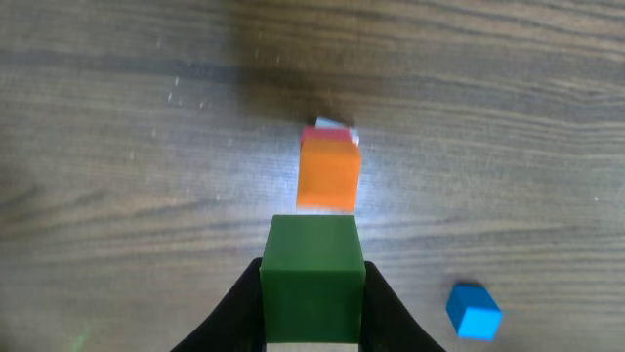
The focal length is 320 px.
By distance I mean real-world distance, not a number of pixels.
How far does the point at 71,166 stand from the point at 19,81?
0.196 feet

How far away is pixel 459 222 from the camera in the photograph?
0.745 feet

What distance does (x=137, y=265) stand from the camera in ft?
0.820

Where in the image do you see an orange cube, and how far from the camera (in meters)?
(328, 175), 0.144 meters

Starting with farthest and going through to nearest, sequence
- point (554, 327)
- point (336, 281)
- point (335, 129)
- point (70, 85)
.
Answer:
point (554, 327) → point (70, 85) → point (335, 129) → point (336, 281)

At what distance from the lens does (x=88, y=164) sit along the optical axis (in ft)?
0.725

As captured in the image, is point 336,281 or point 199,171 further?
point 199,171

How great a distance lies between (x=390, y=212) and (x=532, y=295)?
13.6cm

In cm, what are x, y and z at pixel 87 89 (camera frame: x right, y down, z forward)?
(-14.3, -5.8, 20.3)

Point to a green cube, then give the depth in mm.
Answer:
[312,269], 81 mm

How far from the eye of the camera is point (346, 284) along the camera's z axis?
0.267ft

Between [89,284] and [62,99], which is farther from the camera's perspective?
[89,284]

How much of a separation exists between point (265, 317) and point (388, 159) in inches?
5.95

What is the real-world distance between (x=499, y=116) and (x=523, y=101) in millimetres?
16

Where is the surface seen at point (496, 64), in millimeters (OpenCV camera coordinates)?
(111, -69, 189)

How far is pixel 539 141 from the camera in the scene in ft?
0.672

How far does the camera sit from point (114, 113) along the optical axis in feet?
0.682

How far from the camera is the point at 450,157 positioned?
21.1 centimetres

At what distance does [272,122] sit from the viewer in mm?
206
